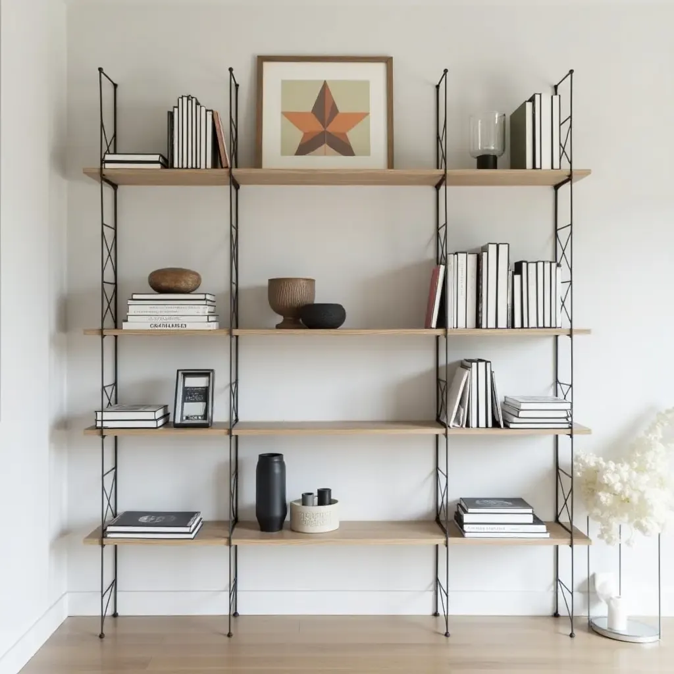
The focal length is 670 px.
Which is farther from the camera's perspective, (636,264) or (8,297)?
(636,264)

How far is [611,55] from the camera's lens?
2.96 metres

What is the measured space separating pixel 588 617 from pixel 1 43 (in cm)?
325

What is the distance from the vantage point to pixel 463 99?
2.98 m

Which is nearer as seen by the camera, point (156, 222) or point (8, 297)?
point (8, 297)

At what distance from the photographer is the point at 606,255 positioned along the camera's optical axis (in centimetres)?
298

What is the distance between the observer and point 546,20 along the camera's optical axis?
2961 millimetres

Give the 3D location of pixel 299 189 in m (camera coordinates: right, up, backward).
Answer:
(-0.16, 0.65, -2.97)

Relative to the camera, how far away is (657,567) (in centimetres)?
298

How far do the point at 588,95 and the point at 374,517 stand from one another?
2.09 m

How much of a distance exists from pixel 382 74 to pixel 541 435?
1724 mm

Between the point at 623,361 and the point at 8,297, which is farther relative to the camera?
the point at 623,361

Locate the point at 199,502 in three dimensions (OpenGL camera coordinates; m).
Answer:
(-0.61, -0.74, -2.99)

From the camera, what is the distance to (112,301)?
2.97 meters

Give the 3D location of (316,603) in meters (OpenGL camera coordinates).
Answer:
(-0.09, -1.18, -2.97)

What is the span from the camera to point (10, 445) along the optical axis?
7.98 ft

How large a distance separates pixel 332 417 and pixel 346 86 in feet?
4.79

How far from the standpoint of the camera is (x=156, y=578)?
2.97 meters

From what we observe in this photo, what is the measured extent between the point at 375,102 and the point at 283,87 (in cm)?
41

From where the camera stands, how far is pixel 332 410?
9.80 feet

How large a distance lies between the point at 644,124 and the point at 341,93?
1341 mm
